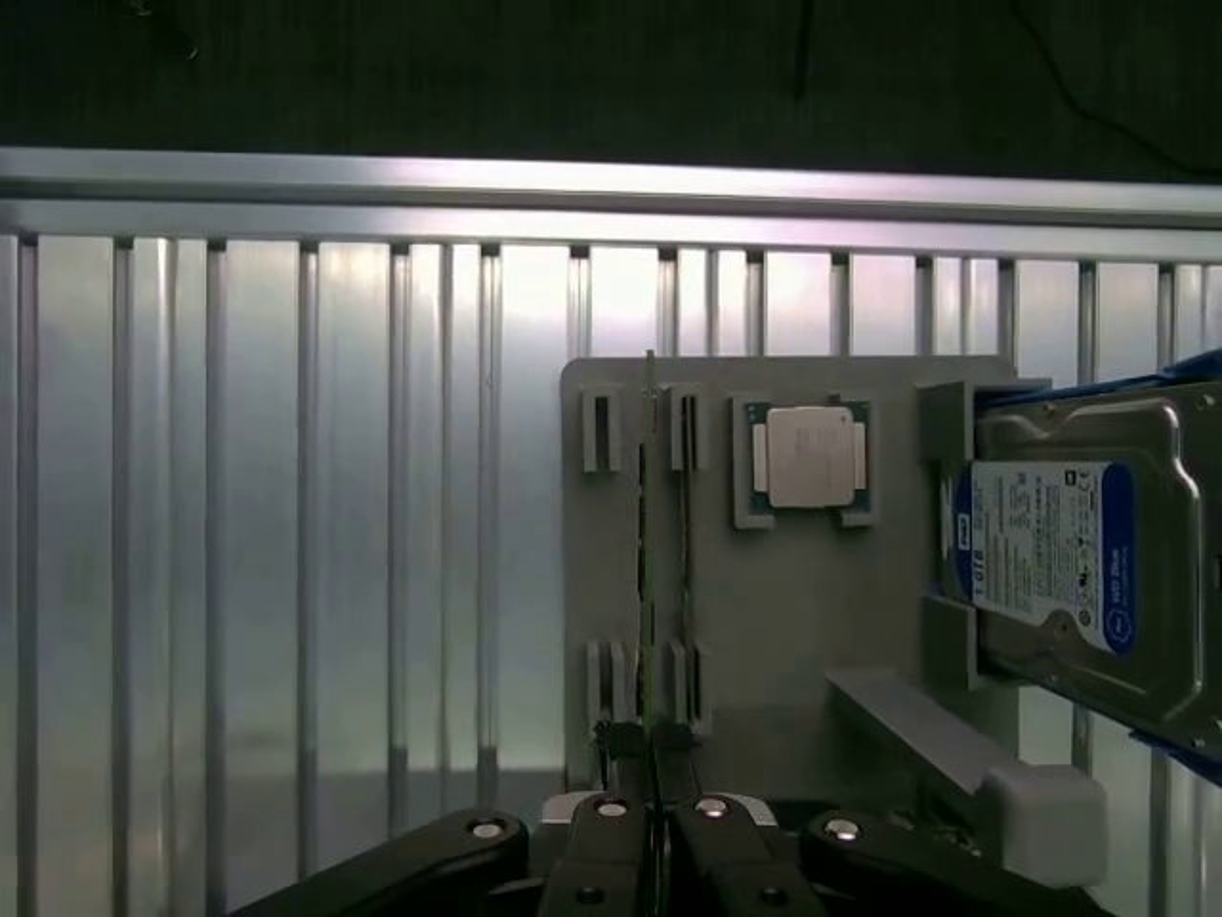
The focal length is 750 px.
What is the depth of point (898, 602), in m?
0.336
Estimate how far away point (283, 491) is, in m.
0.328
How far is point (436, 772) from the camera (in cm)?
33.2
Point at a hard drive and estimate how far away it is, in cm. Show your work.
Location: (1089, 497)
Edges: (1082, 390), (1082, 702)
Span in the image = 702 - 390 = 312 px
Real span ≈ 10.2 cm
Distance = focal length * real span / span in the image = 750 * 10.2 / 312 = 24.5 cm
